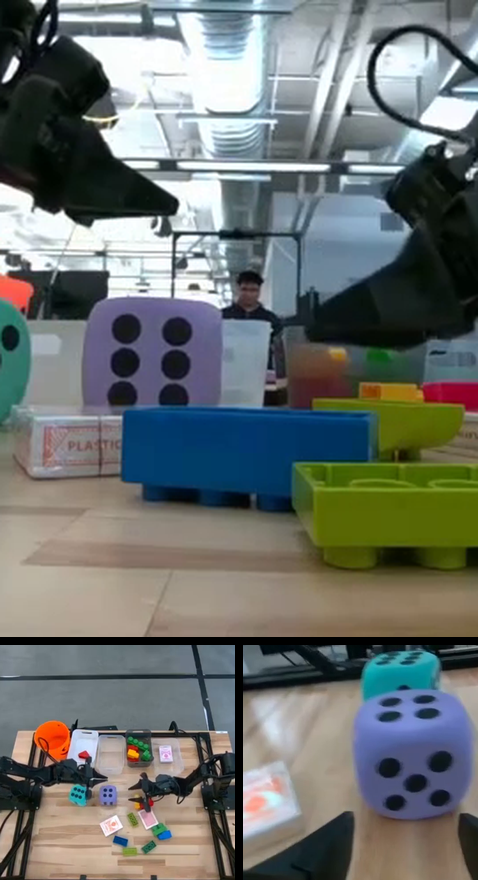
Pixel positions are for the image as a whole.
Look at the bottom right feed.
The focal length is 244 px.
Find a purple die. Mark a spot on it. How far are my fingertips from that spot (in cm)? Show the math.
Where the fingertips would meet: pixel (407, 822), depth: about 10.9 cm
Purple die: pixel (414, 757), depth: about 15.6 cm
Ahead = object depth - fingertip depth = 15.6 - 10.9 = 4.7 cm
Right of the fingertips: about 0.9 cm
Down from the fingertips: about -3.3 cm
Total distance = sqrt(ahead^2 + right^2 + down^2) = sqrt(4.7^2 + 0.9^2 + (-3.3)^2) = 5.8 cm
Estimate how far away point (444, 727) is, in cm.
15.2
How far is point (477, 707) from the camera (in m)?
0.344
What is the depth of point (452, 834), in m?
0.181
